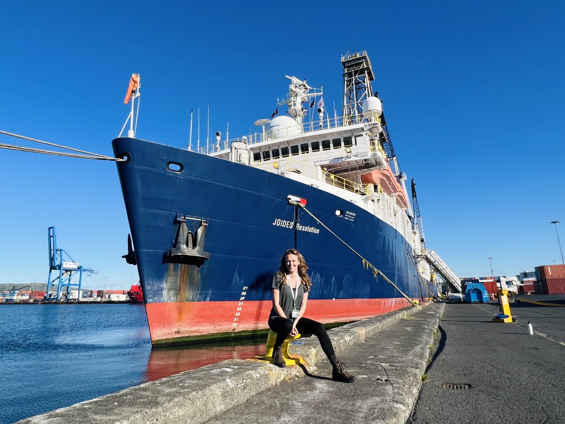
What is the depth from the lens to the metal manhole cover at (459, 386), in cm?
326.3
